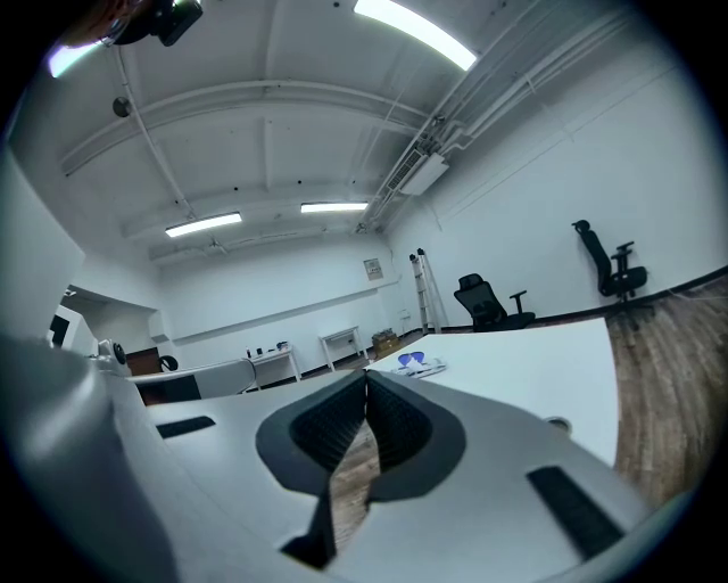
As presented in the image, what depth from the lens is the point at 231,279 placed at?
3040mm

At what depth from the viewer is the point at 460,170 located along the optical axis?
2.32 m

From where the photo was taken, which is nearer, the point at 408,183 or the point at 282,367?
the point at 408,183

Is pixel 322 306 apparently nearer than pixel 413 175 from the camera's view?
No

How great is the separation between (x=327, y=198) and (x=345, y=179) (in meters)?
0.53

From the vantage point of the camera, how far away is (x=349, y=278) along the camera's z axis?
4044 millimetres

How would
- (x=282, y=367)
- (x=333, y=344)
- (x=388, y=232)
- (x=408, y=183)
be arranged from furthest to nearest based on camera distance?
(x=388, y=232), (x=333, y=344), (x=282, y=367), (x=408, y=183)

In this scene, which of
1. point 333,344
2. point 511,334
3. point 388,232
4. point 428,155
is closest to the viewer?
point 511,334

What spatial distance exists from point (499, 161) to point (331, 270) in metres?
3.74

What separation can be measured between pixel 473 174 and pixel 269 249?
13.631 feet

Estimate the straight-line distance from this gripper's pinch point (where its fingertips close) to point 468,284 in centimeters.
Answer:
230.0

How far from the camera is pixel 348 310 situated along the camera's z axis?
392.4 cm

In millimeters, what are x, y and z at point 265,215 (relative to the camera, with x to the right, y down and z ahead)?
(-1907, -1403, 2867)

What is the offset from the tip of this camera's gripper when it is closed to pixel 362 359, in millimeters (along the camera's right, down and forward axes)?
(-62, 1401, 3316)

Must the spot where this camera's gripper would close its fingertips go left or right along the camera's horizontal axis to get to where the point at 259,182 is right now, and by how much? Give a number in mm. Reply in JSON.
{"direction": "left", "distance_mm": 1668}

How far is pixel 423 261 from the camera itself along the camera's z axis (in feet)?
11.45

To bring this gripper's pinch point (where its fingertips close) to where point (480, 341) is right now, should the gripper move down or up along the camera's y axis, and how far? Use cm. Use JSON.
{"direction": "down", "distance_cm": 16.6}

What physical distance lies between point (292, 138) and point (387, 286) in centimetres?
360.2

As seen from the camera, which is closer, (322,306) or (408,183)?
(408,183)

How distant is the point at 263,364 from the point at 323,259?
2.63 metres

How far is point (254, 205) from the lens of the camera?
2294 millimetres

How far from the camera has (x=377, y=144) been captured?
2256mm

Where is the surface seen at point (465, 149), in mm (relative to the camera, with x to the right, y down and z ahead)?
(1618, -2256, 2087)

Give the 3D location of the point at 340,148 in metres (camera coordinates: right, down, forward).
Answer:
(-0.380, -2.147, 2.181)

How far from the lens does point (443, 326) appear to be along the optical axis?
348.7 cm

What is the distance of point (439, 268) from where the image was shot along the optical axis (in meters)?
3.27

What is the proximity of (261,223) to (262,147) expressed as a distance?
5.300 feet
